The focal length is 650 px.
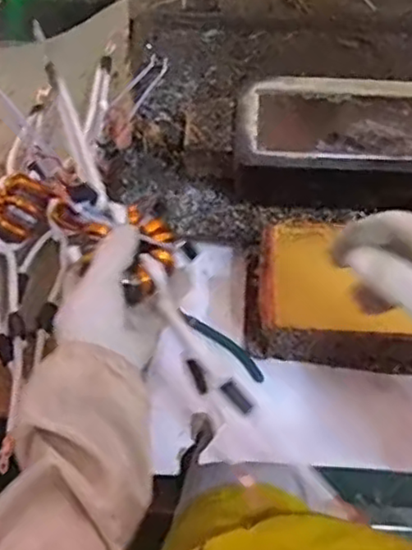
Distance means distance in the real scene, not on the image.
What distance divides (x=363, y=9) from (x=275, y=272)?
55.0 centimetres

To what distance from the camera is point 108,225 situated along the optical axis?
0.537 metres

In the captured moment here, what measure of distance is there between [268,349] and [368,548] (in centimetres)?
19.6

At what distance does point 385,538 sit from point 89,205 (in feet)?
1.297

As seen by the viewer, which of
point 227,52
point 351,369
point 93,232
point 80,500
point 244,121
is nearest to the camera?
point 80,500

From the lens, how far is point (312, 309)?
628mm

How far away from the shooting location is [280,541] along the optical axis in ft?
1.974

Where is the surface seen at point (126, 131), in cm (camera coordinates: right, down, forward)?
(-9.3, -16.7, 75.3)

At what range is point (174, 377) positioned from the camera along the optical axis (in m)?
0.644

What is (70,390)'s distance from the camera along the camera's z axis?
42.4 cm

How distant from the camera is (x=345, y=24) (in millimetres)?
945

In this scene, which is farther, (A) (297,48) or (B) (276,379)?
(A) (297,48)

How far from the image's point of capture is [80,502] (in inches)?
15.27

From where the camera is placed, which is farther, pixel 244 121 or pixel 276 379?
pixel 244 121

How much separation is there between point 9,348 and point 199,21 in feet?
1.829

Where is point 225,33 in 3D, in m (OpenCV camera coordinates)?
(0.028, -0.348, 0.915)

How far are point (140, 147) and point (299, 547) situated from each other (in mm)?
473

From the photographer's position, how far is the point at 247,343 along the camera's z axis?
66.6 cm

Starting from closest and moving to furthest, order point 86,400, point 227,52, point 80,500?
point 80,500 < point 86,400 < point 227,52

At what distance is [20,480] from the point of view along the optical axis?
0.413 m

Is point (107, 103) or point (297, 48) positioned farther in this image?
point (297, 48)

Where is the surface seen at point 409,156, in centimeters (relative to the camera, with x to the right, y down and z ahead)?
(21.9, -12.8, 69.1)

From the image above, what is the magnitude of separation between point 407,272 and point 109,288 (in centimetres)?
22.2
